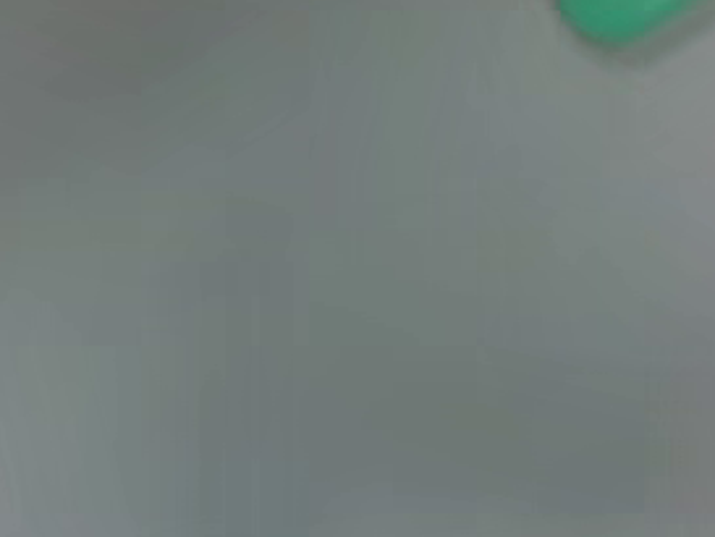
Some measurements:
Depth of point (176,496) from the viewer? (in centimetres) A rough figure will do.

That's 23 cm.

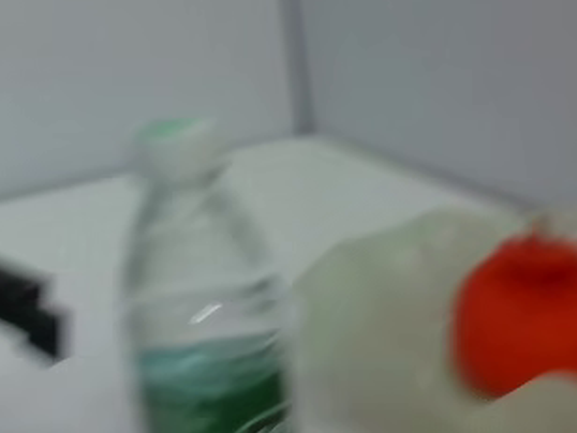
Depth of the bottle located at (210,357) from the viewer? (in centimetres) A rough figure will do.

That's 41 cm.

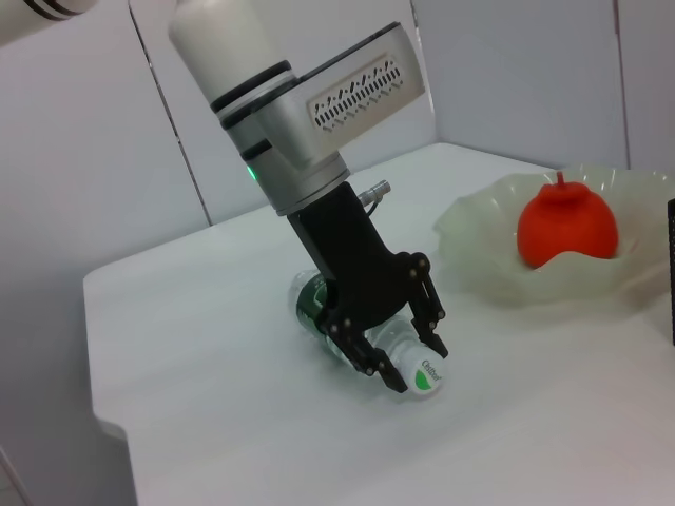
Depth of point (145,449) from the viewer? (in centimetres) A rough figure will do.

That's 50 cm.

